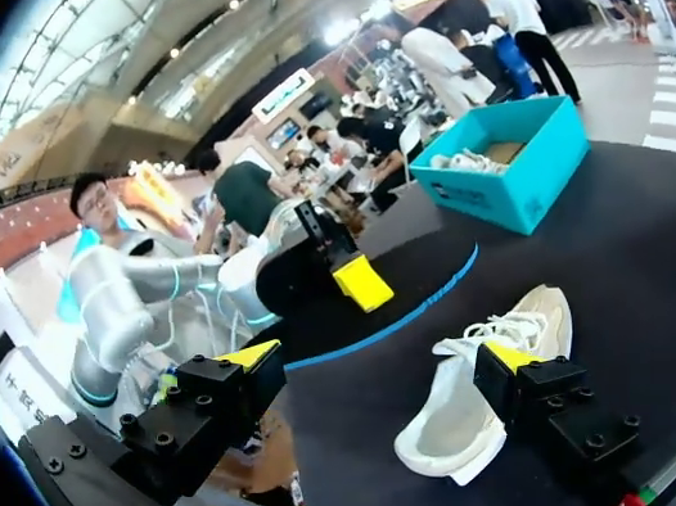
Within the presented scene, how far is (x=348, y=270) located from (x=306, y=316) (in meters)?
0.059

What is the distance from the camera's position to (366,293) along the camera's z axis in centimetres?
17.3

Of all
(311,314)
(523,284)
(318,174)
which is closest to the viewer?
(311,314)

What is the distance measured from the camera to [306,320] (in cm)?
20.8

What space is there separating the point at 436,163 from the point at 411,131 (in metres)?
1.355

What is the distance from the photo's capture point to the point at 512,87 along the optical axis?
1.844 m

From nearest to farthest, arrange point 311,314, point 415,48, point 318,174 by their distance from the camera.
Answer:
point 311,314, point 415,48, point 318,174

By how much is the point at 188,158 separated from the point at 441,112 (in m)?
6.150

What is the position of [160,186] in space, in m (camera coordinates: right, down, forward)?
(-3.616, -1.261, 4.449)

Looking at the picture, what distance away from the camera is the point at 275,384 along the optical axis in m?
0.099

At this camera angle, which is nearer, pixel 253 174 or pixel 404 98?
pixel 253 174

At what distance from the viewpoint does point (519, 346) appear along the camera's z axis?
22.6cm

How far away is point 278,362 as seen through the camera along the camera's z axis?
10.5cm

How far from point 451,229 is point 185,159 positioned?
7.385 meters

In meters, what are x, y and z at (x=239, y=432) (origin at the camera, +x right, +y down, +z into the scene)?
(-0.033, 0.056, 0.068)

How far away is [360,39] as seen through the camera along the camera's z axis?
14.793 ft

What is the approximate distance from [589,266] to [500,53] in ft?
9.178

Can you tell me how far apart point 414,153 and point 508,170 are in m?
1.557

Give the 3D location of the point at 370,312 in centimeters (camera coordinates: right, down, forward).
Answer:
(2.0, 3.8, 16.7)

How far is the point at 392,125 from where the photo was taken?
5.727 ft

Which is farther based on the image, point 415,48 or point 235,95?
point 235,95

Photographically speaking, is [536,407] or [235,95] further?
[235,95]

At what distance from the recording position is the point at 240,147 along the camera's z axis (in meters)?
6.112
